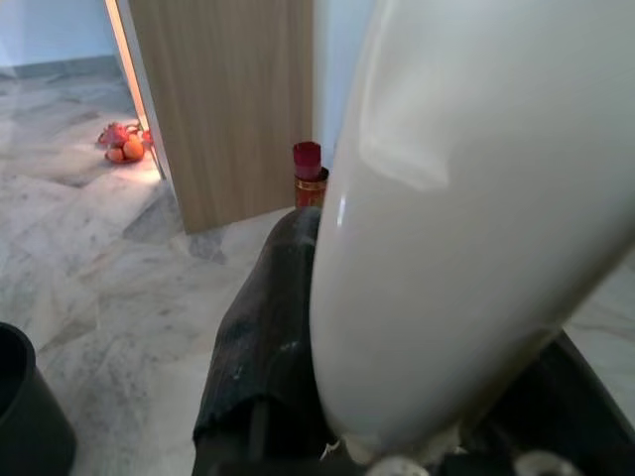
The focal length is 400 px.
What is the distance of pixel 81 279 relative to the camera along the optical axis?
1.095m

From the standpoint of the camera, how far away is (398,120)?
6.8 centimetres

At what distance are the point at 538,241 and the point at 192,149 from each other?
111.3 centimetres

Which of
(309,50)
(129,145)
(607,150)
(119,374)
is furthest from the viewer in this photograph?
(129,145)

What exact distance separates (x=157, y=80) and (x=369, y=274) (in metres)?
1.029

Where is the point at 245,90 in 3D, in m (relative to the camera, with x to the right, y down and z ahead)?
(-0.191, -0.374, 1.057)

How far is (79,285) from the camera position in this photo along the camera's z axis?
1.078 m

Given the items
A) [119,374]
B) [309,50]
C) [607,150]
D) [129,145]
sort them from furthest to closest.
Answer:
[129,145]
[309,50]
[119,374]
[607,150]

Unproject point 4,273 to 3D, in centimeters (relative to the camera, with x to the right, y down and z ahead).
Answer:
(-86.8, 11.1, 111.1)

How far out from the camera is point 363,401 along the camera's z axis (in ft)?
0.265

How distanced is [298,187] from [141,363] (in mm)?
578

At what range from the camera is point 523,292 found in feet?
0.216

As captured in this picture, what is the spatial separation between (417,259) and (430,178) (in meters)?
0.014

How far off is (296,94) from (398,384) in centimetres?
113.5

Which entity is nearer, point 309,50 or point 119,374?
point 119,374

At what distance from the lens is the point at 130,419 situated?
2.691 feet

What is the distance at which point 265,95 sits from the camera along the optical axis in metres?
1.091

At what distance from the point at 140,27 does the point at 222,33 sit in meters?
0.180

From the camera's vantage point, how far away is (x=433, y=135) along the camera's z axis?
6.5 cm

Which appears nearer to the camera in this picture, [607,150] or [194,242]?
[607,150]

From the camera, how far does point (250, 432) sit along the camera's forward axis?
0.069 meters

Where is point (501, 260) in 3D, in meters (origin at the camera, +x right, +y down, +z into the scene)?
(0.029, 0.004, 0.064)

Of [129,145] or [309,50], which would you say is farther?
[129,145]
